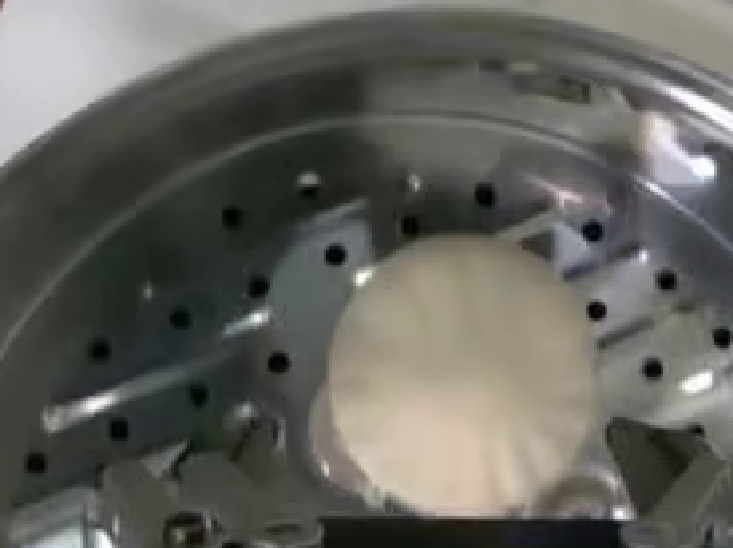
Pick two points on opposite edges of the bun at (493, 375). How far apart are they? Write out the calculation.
Real span ≈ 7.0 cm
Edge pixels: (327, 375), (592, 375)
Span in pixels = 592 - 327 = 265 px
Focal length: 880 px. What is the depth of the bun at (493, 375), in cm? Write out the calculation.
Depth = focal length * real span / span in pixels = 880 * 7.0 / 265 = 23.2 cm
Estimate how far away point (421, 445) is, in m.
0.22
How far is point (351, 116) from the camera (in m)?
0.26
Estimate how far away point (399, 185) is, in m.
0.27
